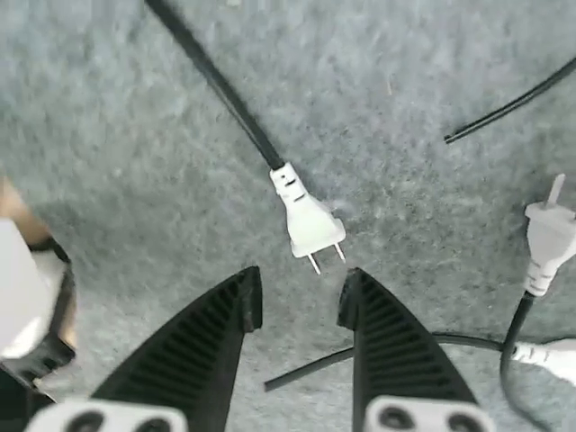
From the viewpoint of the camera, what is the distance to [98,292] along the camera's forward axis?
0.196 m

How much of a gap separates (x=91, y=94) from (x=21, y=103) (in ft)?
0.094

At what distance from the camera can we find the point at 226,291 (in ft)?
0.381

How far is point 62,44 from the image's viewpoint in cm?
14.8

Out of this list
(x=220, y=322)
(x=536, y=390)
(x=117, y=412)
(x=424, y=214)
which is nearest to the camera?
(x=117, y=412)

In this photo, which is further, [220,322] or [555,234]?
[555,234]

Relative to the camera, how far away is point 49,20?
0.145 metres

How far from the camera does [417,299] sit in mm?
197

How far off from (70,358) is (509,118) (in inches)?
9.41

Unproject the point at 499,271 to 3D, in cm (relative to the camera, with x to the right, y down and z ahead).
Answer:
(9.5, 2.6, 19.0)

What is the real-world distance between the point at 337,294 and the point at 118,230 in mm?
105

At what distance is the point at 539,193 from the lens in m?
0.173

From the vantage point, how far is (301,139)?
0.163 m

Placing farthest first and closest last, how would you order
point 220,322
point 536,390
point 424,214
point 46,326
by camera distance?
point 536,390
point 46,326
point 424,214
point 220,322

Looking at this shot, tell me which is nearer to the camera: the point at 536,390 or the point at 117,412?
the point at 117,412

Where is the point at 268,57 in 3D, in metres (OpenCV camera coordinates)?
(-0.011, -0.059, 0.150)

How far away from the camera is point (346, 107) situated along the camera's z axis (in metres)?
0.158

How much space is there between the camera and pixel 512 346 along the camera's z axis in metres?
0.201

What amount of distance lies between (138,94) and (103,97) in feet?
0.045

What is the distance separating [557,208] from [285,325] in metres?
0.133

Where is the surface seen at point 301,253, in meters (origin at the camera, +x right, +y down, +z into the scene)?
(0.002, 0.016, 0.173)

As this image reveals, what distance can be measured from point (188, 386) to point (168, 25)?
0.122 metres

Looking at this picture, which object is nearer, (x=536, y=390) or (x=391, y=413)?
(x=391, y=413)
